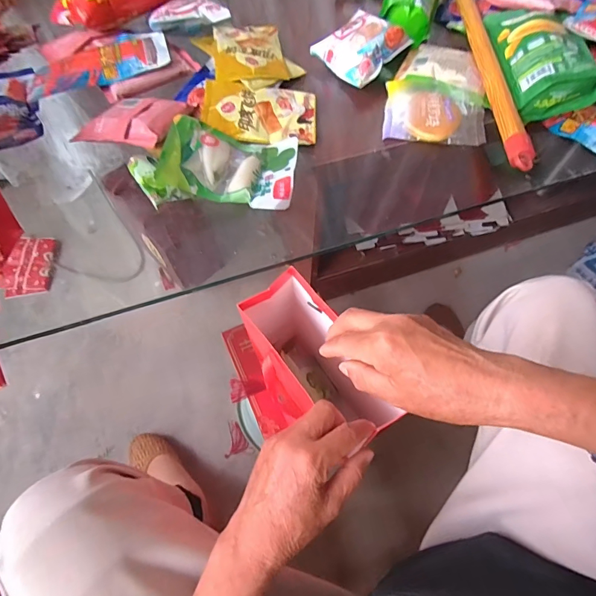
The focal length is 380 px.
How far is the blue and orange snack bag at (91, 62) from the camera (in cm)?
54.4
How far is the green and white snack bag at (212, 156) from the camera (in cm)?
45.7
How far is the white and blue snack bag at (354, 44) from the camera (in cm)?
56.3
